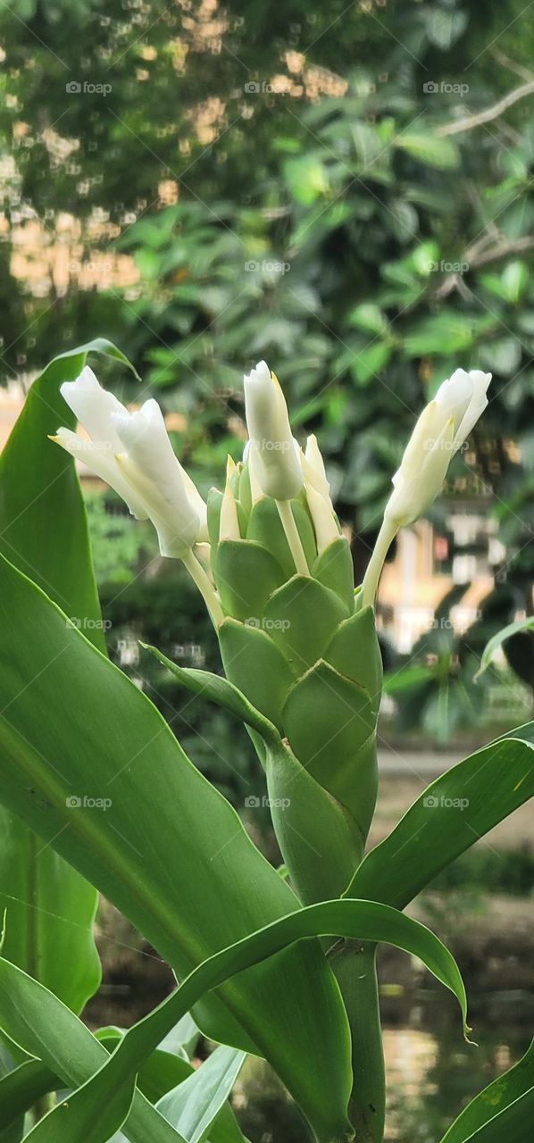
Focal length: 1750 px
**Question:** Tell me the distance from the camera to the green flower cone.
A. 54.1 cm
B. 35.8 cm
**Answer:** A.

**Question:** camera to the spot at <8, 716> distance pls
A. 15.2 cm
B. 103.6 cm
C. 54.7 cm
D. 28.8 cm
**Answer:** C.

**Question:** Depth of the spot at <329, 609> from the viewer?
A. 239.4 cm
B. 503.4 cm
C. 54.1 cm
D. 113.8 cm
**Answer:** C.

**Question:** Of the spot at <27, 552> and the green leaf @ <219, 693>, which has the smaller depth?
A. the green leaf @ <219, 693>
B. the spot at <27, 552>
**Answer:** A.

